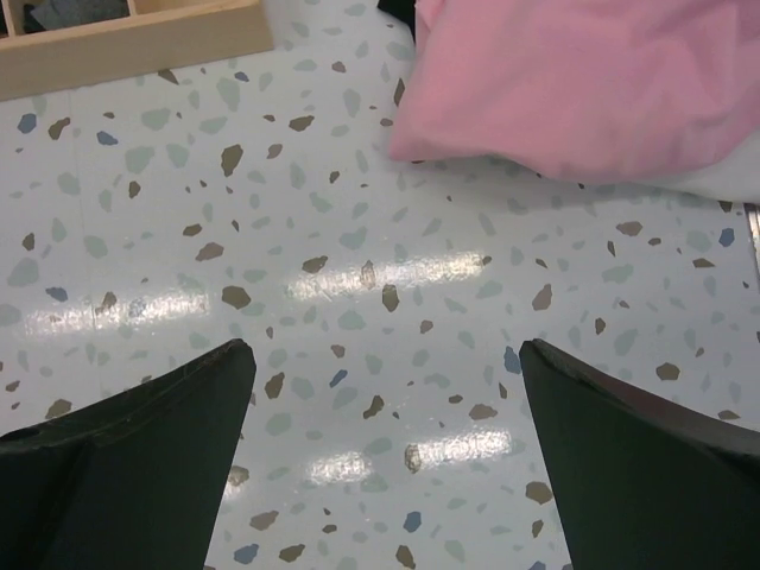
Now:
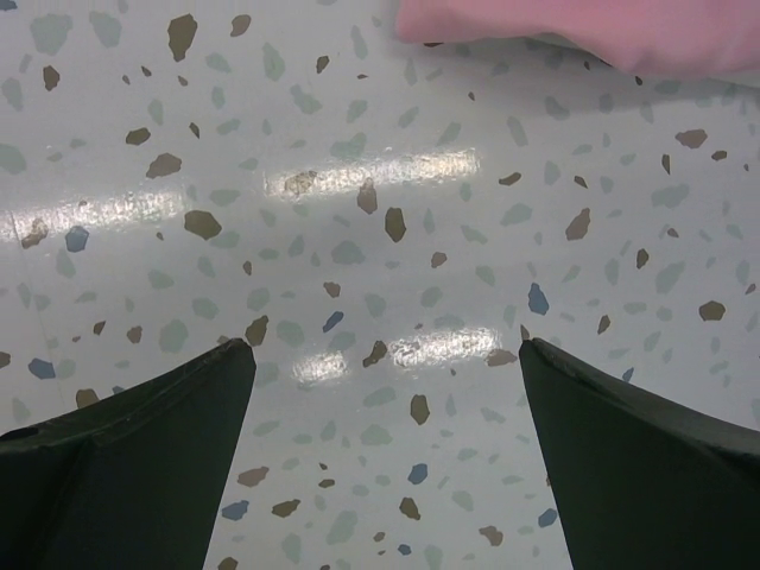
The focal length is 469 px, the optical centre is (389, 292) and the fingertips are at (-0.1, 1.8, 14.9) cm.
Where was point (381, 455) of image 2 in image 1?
[379, 502]
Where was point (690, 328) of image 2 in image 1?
[650, 387]
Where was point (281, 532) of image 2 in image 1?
out of view
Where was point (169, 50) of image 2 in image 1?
[221, 169]
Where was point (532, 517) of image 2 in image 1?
[521, 568]
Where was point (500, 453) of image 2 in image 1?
[487, 502]
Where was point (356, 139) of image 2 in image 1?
[359, 231]
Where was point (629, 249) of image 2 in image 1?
[588, 318]
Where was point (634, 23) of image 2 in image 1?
[553, 146]
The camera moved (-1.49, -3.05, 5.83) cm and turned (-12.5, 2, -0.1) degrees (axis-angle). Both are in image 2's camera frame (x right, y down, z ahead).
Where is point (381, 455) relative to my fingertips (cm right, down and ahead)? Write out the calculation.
Same point in image 1: (379, 502)
Lens distortion: small
Corrected for the turn = (379, 502) rotated by (12.5, -2, 0.1) degrees = (364, 389)
Shift in y = 389 - 455 = -66 px
Pixels from centre = 389 - 292 = 97 px
Depth = (focal length * move down - pixels from centre * move ahead) / shift = (469 * (-3.05) - 97 * 5.83) / (-66) = (-1430.45 - 565.51) / (-66) = -1995.96 / (-66) = 30.2 cm
Right of the camera = (x - centre x) * depth / focal length = (381 - 389) * 30.2 / 469 = -0.5 cm
Down from the camera = (y - centre y) * depth / focal length = (455 - 292) * 30.2 / 469 = 10.5 cm
Offset = (right, down, depth) - fingertips = (-0.5, 10.5, 30.2) - (-0.1, 1.8, 14.9) = (-0.4, 8.7, 15.3) cm
Would the fingertips close on that exact spot? no
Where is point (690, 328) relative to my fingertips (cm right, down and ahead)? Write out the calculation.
Same point in image 1: (650, 387)
Lens distortion: small
Corrected for the turn = (650, 387) rotated by (12.5, -2, 0.1) degrees = (624, 283)
Shift in x = 624 - 690 = -66 px
Pixels from centre = 624 - 389 = 235 px
Depth = (focal length * move right - pixels from centre * move ahead) / shift = (469 * (-1.49) - 235 * 5.83) / (-66) = (-698.81 - 1370.05) / (-66) = -2068.86 / (-66) = 31.3 cm
Right of the camera ~ 20.3 cm
Down from the camera ~ 2.4 cm
Offset = (right, down, depth) - fingertips = (20.3, 2.4, 31.3) - (-0.1, 1.8, 14.9) = (20.4, 0.6, 16.4) cm
Would the fingertips close on that exact spot? no
